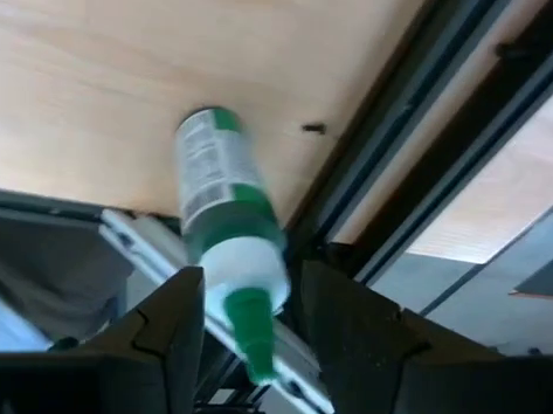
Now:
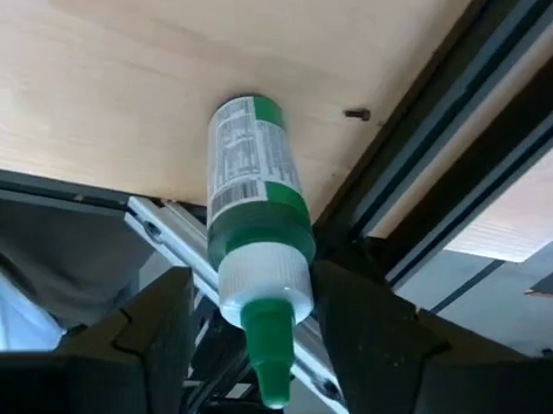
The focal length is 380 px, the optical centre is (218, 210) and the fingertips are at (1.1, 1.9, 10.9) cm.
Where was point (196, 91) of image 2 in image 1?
[162, 109]
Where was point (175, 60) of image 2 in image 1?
[141, 82]
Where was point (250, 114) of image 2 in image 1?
[211, 125]
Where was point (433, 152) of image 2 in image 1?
[385, 162]
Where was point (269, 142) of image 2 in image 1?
[230, 148]
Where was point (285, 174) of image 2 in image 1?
[249, 175]
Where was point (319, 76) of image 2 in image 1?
[277, 94]
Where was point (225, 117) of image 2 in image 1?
[188, 131]
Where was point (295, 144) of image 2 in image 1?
[258, 156]
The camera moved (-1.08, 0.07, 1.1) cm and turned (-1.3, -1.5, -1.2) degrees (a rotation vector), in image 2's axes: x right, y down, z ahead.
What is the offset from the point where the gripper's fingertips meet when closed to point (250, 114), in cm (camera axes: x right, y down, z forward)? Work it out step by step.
In image 1: (211, 125)
Lens distortion: small
Corrected for the turn = (211, 125) rotated by (1.3, 1.5, 1.2) degrees = (223, 116)
Shift in x = 223 - 250 = -27 px
Pixels from centre = 223 - 218 = 5 px
Depth = (focal length * move right - pixels from centre * move ahead) / shift = (380 * (-1.08) - 5 * 1.1) / (-27) = (-410.4 - 5.5) / (-27) = -415.9 / (-27) = 15.4 cm
Right of the camera = (x - centre x) * depth / focal length = (250 - 218) * 15.4 / 380 = 1.3 cm
Down from the camera = (y - centre y) * depth / focal length = (114 - 210) * 15.4 / 380 = -3.9 cm
Offset = (right, down, depth) - fingertips = (1.3, -3.9, 15.4) - (1.1, 1.9, 10.9) = (0.2, -5.8, 4.5) cm
Between the fingers? no
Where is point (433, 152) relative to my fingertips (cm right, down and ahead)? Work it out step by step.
In image 1: (385, 162)
Lens distortion: small
Corrected for the turn = (385, 162) rotated by (1.3, 1.5, 1.2) degrees = (399, 156)
Shift in x = 399 - 433 = -34 px
Pixels from centre = 399 - 218 = 181 px
Depth = (focal length * move right - pixels from centre * move ahead) / shift = (380 * (-1.08) - 181 * 1.1) / (-34) = (-410.4 - 199.1) / (-34) = -609.5 / (-34) = 17.9 cm
Right of the camera = (x - centre x) * depth / focal length = (433 - 218) * 17.9 / 380 = 10.1 cm
Down from the camera = (y - centre y) * depth / focal length = (152 - 210) * 17.9 / 380 = -2.7 cm
Offset = (right, down, depth) - fingertips = (10.1, -2.7, 17.9) - (1.1, 1.9, 10.9) = (9.0, -4.6, 7.0) cm
Between the fingers? no
